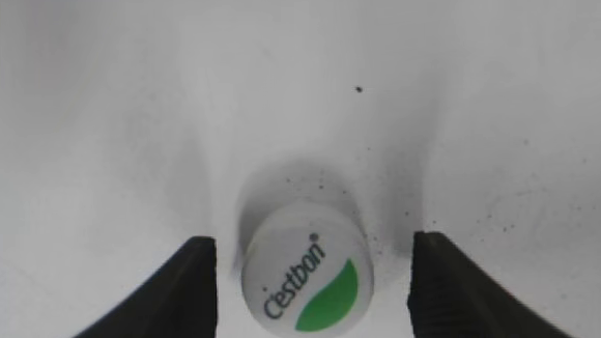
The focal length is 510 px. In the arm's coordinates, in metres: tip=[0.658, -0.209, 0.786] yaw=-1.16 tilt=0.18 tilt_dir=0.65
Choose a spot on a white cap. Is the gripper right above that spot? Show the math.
White cap: pixel (309, 283)
Where the gripper would land: (315, 272)
Gap right in the image ~ -0.001 m
Gap up in the image ~ 0.002 m
Image right, in the arm's axes = (cos(yaw), sin(yaw)) = (cos(-1.16), sin(-1.16)) = (0.399, -0.917)
Image up, in the arm's axes = (-sin(yaw), cos(yaw)) = (0.917, 0.399)
Move = gap right * image right + gap up * image up = -0.001 * (0.399, -0.917) + 0.002 * (0.917, 0.399) = (0.001, 0.002) m
Goal = tip + move = (0.658, -0.209) + (0.001, 0.002) = (0.659, -0.207) m
Length of the move = sqrt(0.001**2 + 0.002**2) = 0.002 m
Lined up (within 0.02 m)? 0.002 < 0.02, so yes
